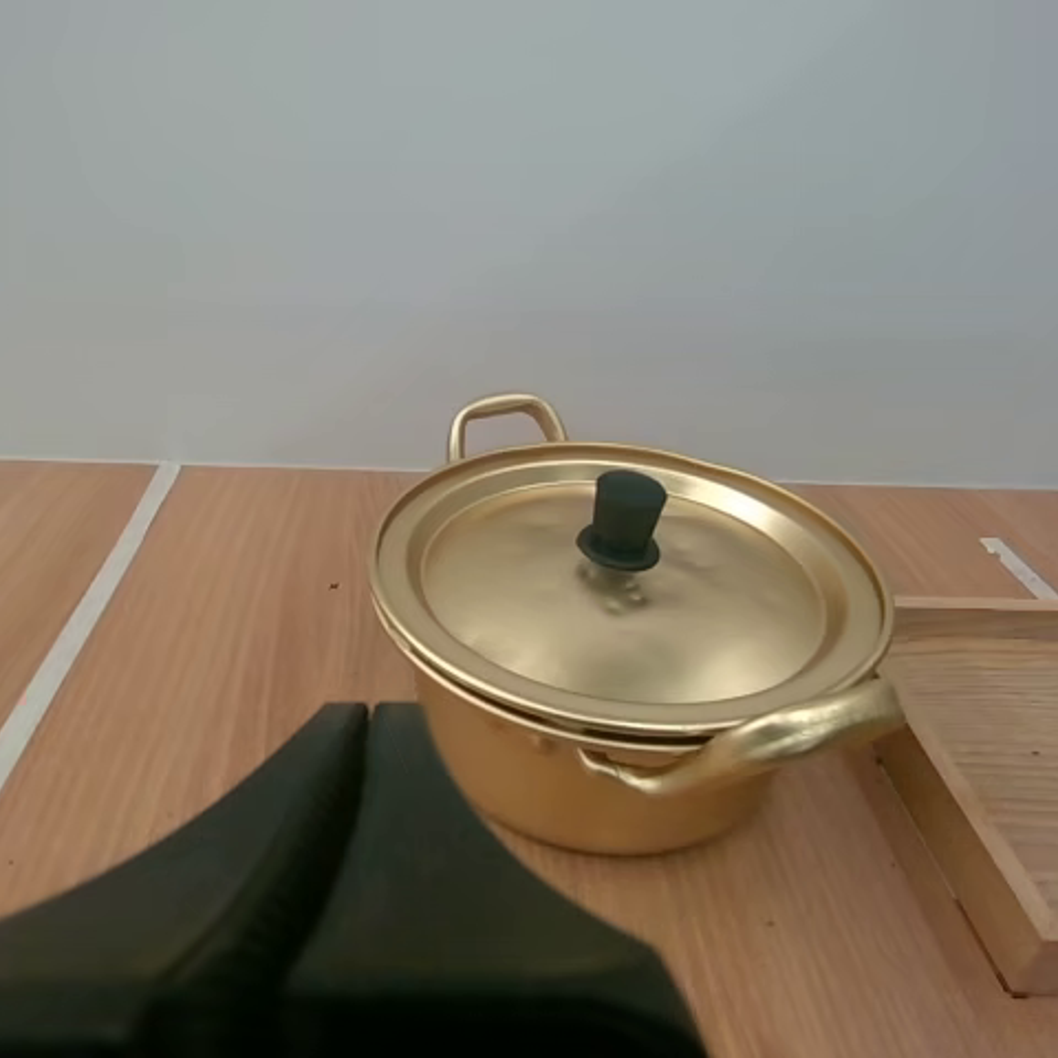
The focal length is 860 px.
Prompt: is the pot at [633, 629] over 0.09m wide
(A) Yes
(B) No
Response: (A) Yes

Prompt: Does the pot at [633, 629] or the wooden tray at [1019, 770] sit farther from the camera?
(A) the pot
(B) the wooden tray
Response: (B) the wooden tray

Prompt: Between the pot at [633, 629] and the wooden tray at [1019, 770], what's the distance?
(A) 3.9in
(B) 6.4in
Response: (B) 6.4in

